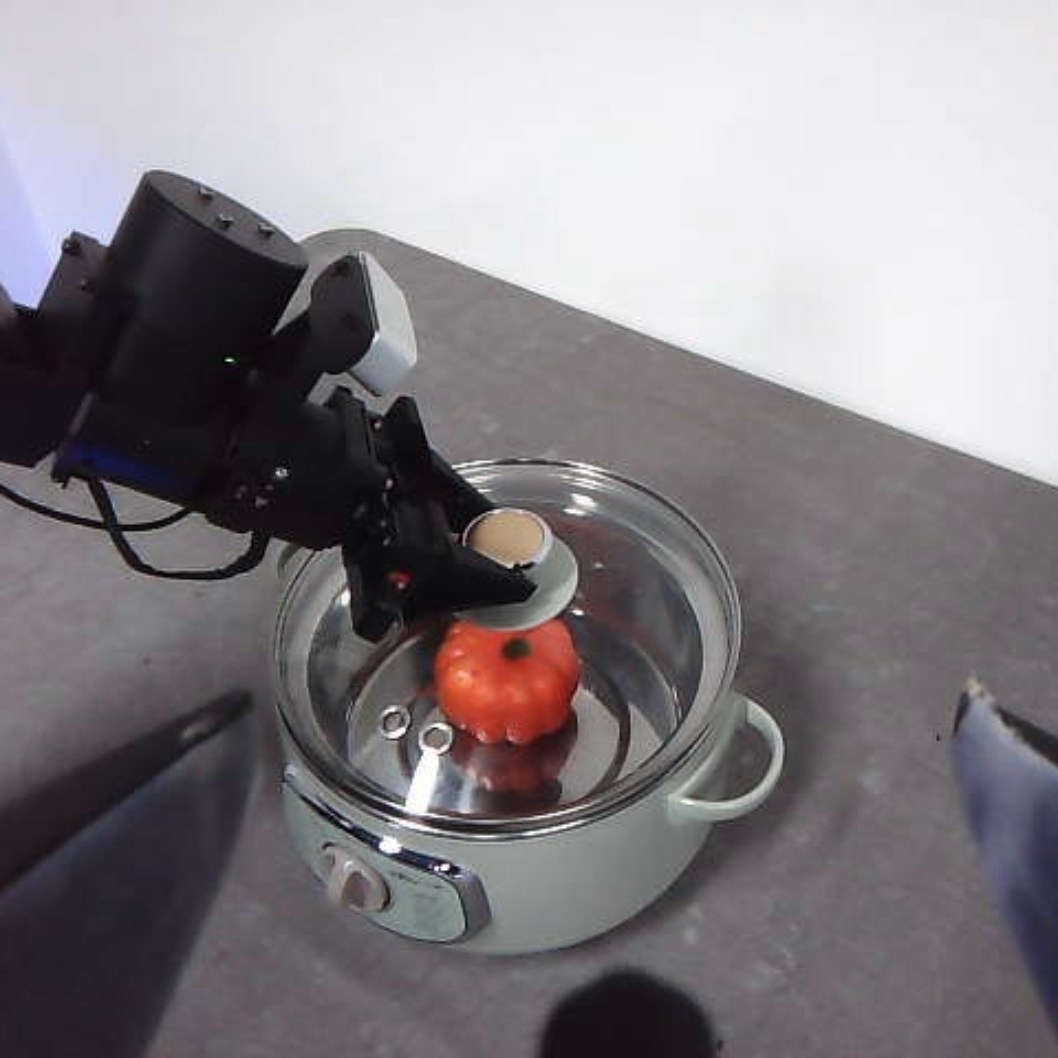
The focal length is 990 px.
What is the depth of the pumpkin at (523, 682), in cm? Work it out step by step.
Actual size ≈ 7.8 cm
Opposite edges: (435, 684), (576, 681)
Size in pixels = √((576 − 435)² + (684 − 681)²) = 141 px
Depth = focal length × actual size ÷ size in pixels = 990 × 7.8 ÷ 141 = 54.8 cm
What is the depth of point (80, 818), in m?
0.091
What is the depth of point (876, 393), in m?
0.867
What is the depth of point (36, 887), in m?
0.084
